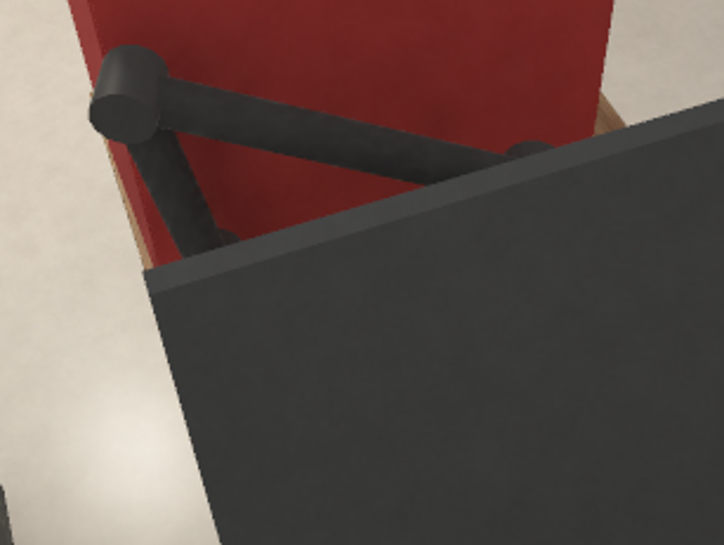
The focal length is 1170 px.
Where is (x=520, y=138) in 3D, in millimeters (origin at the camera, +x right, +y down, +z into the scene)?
(172, -147, 1270)

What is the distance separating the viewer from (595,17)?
117.5cm

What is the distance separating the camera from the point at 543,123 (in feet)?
4.158

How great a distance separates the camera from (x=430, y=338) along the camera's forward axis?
0.867 metres

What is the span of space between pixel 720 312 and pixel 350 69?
0.402m

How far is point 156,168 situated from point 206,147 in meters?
0.125

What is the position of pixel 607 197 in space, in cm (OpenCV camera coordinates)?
(17.1, -5.3, 81.3)

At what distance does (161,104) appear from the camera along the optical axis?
3.064ft

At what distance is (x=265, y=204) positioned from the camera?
1191 millimetres

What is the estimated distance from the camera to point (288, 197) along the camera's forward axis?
3.927ft

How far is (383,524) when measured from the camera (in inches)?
41.99

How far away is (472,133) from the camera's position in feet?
4.048

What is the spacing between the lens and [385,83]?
1130 millimetres

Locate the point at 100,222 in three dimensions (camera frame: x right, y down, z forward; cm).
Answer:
(-55.7, -10.6, 250.5)
